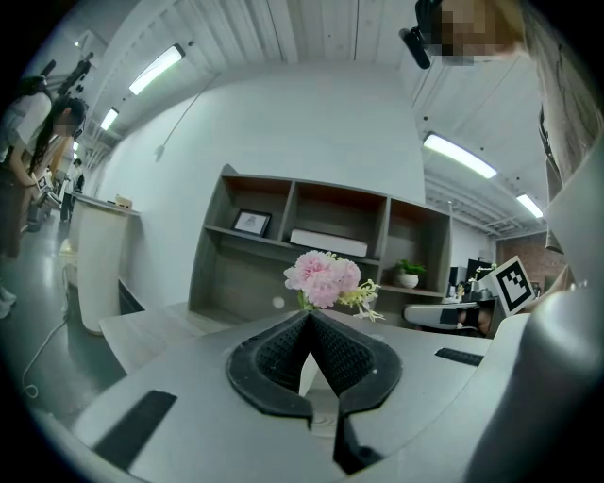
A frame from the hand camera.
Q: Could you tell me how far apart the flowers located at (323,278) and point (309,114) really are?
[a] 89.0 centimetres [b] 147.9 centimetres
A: [a] 89.0 centimetres
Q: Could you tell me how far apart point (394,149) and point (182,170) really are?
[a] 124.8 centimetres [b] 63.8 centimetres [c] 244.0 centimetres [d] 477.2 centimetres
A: [a] 124.8 centimetres
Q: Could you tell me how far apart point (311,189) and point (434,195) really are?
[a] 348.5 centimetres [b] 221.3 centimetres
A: [a] 348.5 centimetres
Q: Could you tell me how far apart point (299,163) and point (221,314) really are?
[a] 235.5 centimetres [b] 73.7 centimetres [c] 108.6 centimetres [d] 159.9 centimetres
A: [b] 73.7 centimetres
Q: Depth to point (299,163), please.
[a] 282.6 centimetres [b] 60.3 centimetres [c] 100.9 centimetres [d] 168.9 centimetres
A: [b] 60.3 centimetres
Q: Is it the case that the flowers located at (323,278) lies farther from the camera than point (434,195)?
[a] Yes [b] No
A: [b] No
